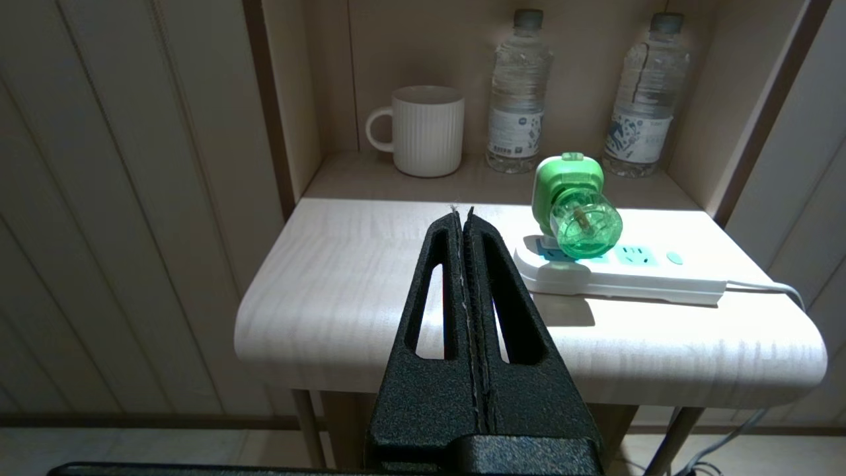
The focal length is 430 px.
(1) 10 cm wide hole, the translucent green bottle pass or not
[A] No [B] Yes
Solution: B
